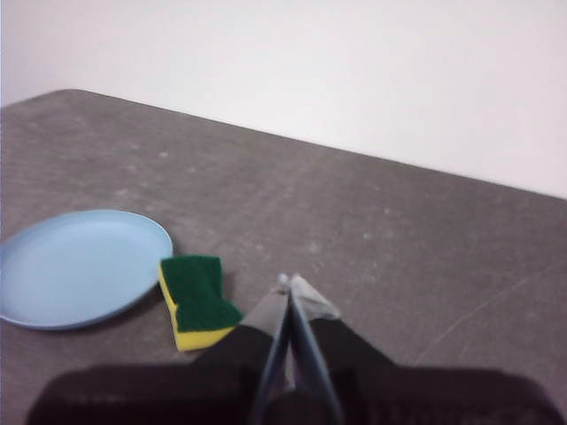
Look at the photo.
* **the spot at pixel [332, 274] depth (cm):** 50.7
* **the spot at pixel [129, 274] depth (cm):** 47.0
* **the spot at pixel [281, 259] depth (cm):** 52.1
